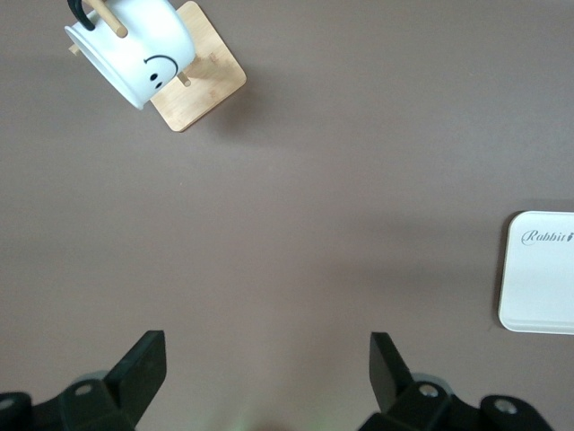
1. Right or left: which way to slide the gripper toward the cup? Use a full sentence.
In the photo, the cup is found to the left of the gripper.
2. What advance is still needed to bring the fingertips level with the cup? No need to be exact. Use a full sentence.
The remaining forward travel before the fingers are even with the cup is 18 cm.
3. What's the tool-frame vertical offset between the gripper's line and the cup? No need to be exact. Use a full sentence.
In the gripper frame, the vertical correction needed to align with the cup is 20 cm up.
